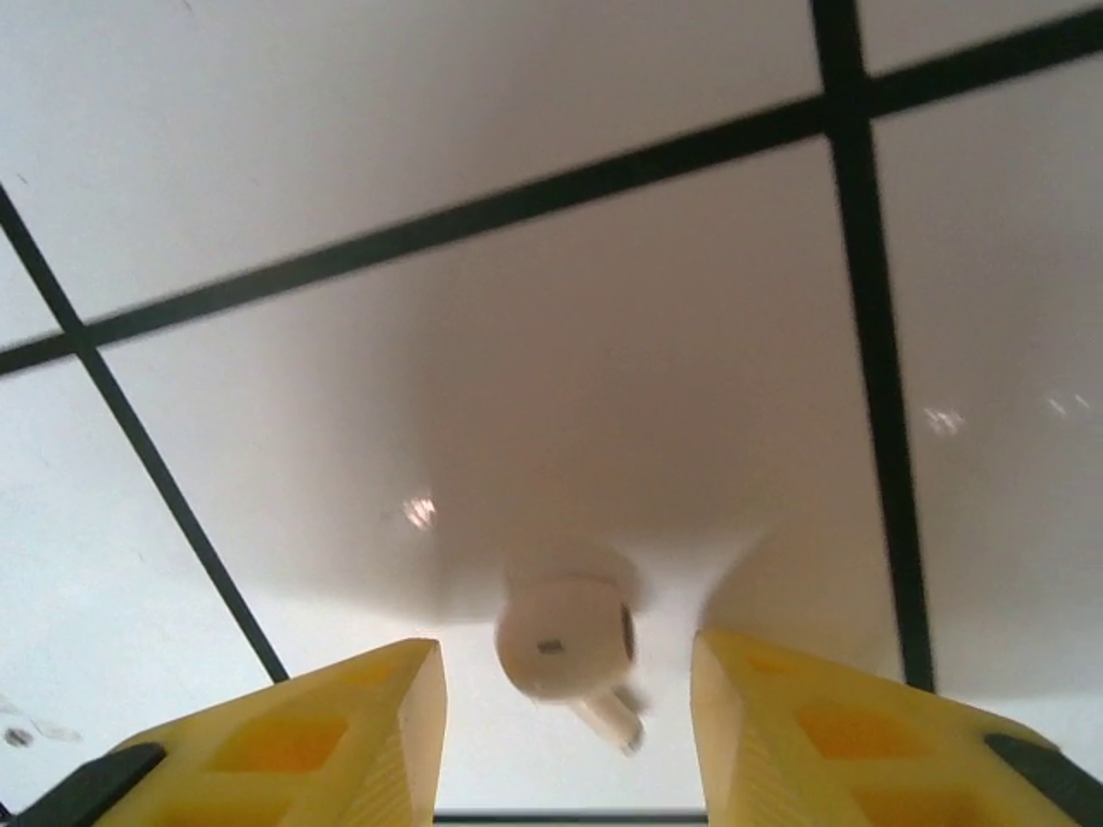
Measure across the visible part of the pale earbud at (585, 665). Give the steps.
Actual span: about 1.7 cm
Opposite edges: (506, 673), (631, 662)
Span in the image = sqrt((631 - 506)^2 + (673 - 662)^2) = 125 px
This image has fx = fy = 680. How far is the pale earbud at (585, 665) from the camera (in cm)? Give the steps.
Distance from the camera = focal length * actual span / span in the image = 680 * 1.7 / 125 = 9.2 cm
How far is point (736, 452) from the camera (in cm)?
8.1
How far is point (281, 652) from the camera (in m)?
0.115
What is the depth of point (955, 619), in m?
0.085
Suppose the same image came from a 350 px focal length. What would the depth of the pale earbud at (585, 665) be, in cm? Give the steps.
Distance from the camera = focal length * actual span / span in the image = 350 * 1.7 / 125 = 4.8 cm
